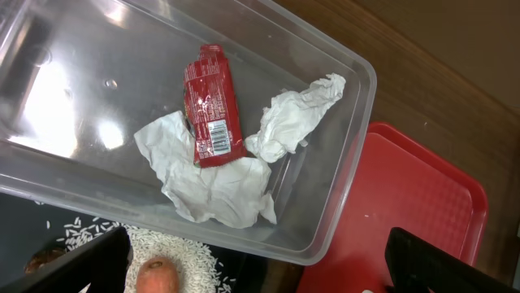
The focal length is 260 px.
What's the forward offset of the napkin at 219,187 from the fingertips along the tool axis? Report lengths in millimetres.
148 millimetres.
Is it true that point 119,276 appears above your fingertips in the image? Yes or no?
No.
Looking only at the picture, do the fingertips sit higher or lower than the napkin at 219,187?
Lower.
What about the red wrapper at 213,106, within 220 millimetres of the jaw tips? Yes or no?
Yes.
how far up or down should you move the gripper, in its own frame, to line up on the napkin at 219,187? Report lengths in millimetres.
80 millimetres down.
